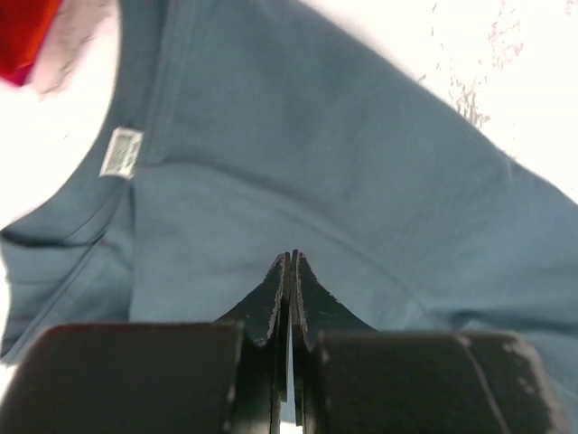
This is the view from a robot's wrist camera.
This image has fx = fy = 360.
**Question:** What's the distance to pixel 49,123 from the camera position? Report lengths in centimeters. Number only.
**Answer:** 17.6

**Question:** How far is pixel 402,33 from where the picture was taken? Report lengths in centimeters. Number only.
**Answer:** 18.7

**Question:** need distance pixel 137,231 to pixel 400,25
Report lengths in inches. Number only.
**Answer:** 7.2

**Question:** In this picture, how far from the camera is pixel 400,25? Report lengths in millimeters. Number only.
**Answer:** 185

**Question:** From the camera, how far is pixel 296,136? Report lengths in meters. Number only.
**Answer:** 0.198

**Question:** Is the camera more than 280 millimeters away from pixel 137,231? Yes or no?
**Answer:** No

